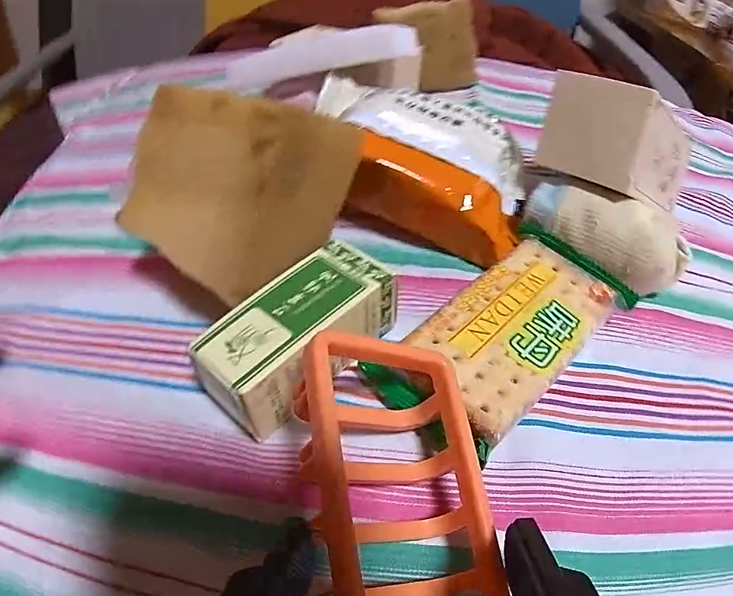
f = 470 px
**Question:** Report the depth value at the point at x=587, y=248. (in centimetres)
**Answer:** That's 19.9 cm.

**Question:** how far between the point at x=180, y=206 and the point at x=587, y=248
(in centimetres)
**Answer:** Somewhere around 17.8 cm.

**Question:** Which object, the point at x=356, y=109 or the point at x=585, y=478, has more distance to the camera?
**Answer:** Probably the point at x=356, y=109.

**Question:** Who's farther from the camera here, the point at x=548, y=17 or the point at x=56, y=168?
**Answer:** The more distant is the point at x=548, y=17.

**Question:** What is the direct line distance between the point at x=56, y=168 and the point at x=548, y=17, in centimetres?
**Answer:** Around 88.4 cm.

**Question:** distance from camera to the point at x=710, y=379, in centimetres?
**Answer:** It's about 17.8 cm away.

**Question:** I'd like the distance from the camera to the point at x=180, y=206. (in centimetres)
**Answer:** It's 18.1 cm away.

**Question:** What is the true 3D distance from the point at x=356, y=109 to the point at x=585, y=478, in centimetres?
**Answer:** About 19.3 cm.

